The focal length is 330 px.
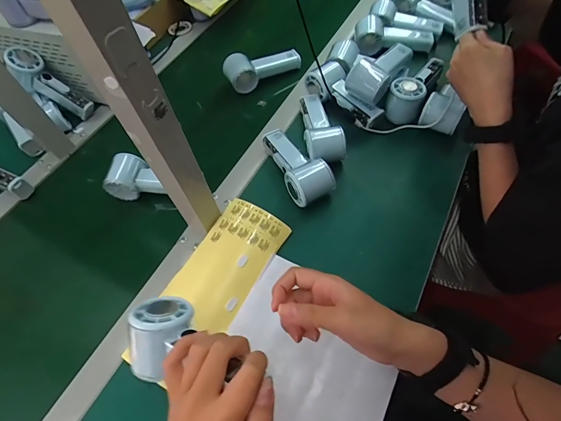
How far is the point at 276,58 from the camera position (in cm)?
67.1

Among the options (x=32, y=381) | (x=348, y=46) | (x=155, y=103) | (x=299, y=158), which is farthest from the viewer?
(x=32, y=381)

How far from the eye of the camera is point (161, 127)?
13.02 inches

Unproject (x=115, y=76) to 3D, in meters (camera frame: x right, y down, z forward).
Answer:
(-0.134, -0.109, 0.268)

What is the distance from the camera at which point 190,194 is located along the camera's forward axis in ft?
1.376

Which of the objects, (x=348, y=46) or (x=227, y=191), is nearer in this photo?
(x=227, y=191)

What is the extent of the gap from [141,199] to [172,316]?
30.0 centimetres

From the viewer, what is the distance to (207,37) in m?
0.883

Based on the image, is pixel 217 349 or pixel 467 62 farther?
pixel 467 62

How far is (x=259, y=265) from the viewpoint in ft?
1.472

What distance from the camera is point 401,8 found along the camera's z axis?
70.1cm

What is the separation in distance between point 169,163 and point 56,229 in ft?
2.524

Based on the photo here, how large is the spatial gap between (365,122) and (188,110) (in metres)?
0.346

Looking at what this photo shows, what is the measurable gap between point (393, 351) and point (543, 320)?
1.745ft

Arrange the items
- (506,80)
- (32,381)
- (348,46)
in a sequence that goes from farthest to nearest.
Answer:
(32,381)
(348,46)
(506,80)

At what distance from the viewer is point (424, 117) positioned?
1.737 ft

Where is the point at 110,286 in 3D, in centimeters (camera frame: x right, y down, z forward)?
(-53.1, 23.8, 102.5)

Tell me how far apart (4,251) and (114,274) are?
27.9 cm

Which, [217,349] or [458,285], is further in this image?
[458,285]

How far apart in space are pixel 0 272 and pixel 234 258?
0.755 meters

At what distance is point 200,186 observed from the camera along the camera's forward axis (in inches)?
17.00

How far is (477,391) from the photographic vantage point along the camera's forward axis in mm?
294

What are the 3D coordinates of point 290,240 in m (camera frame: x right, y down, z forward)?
(0.014, 0.044, 0.480)
